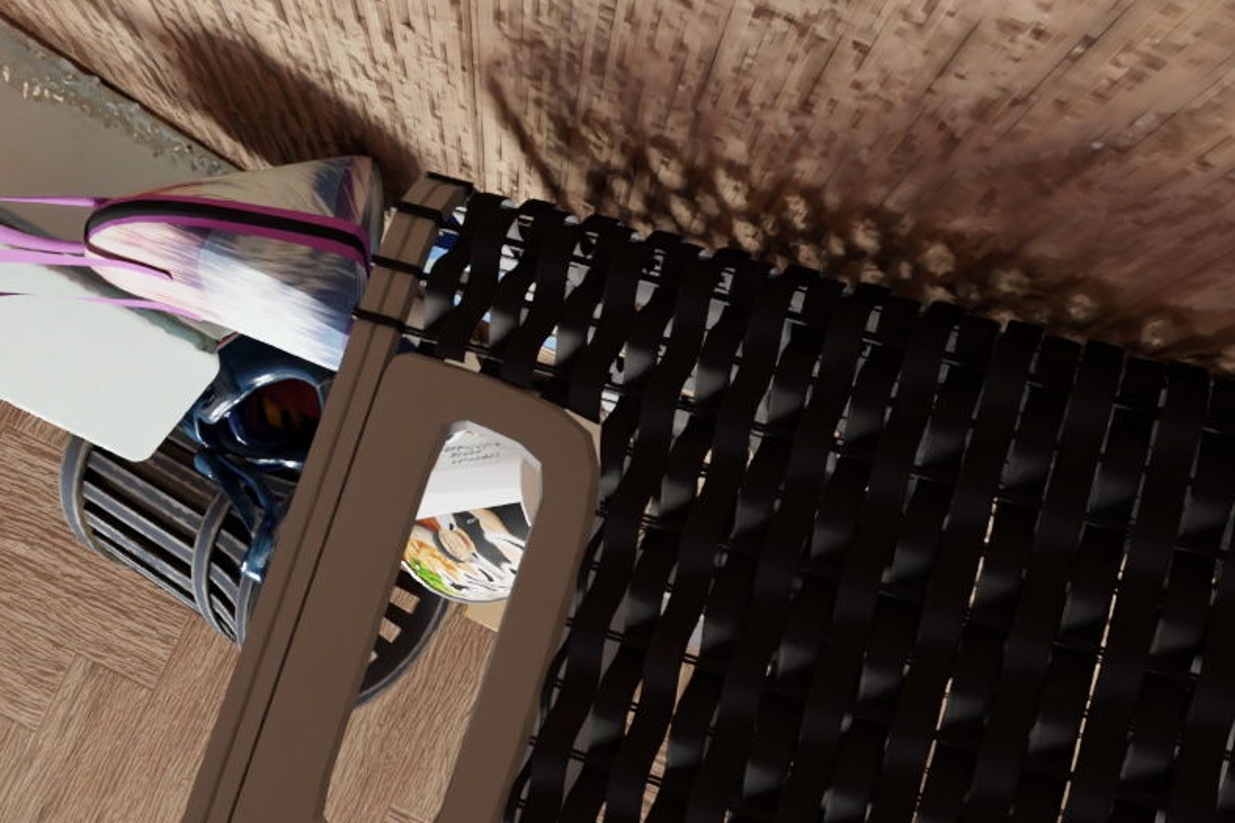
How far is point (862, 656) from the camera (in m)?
0.843
